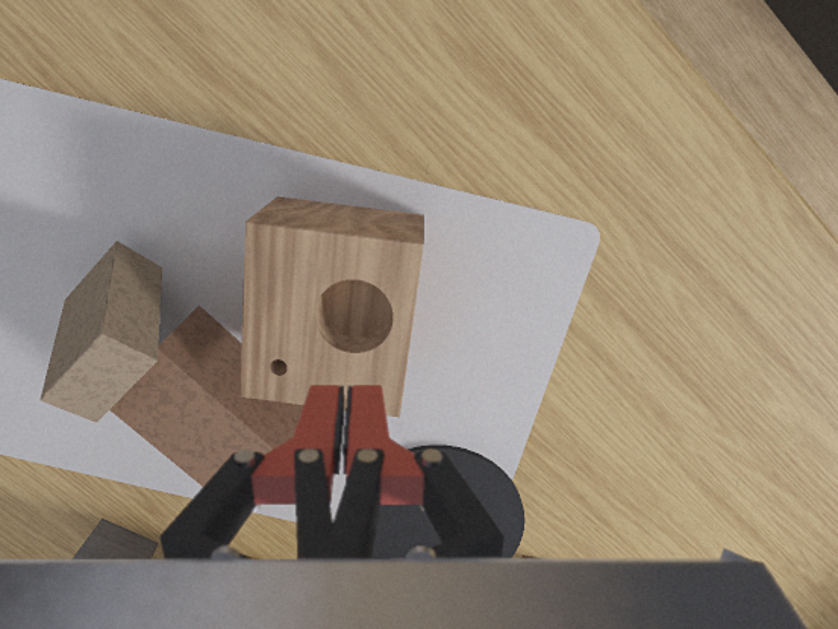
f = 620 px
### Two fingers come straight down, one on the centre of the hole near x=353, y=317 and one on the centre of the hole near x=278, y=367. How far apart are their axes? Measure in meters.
0.042

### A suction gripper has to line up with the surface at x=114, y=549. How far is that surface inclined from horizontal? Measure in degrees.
90

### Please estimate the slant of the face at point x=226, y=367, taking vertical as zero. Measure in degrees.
0

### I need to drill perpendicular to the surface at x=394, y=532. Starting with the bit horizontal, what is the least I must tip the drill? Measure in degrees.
90

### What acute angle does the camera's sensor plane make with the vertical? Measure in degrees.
69

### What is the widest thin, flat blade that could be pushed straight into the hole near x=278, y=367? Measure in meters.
0.008

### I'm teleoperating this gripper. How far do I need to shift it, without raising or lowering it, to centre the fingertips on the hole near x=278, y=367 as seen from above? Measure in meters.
0.055

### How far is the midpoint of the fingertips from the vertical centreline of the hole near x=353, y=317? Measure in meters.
0.013

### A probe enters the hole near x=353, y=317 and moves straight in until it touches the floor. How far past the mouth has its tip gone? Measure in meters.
0.020

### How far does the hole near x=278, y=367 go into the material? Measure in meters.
0.012

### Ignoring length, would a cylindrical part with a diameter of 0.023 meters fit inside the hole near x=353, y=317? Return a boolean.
true

